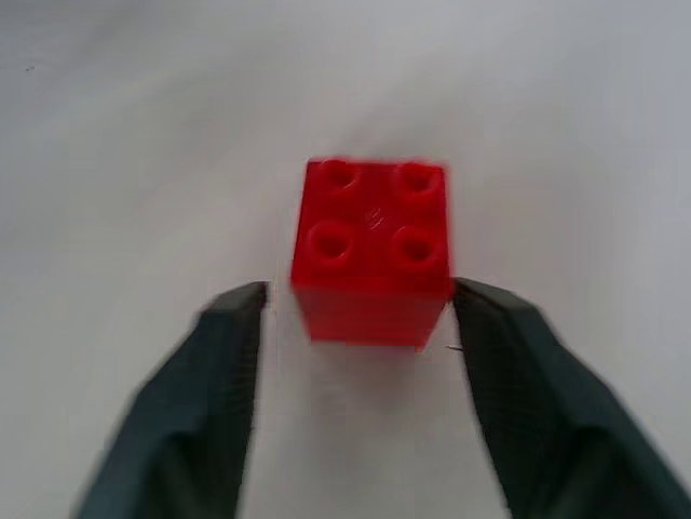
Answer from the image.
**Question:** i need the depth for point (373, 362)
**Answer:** around 111 mm

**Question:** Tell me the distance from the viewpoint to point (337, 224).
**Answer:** around 90 mm

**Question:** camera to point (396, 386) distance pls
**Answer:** around 105 mm

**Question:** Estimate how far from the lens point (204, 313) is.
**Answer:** around 77 mm

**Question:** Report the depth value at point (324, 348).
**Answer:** around 114 mm

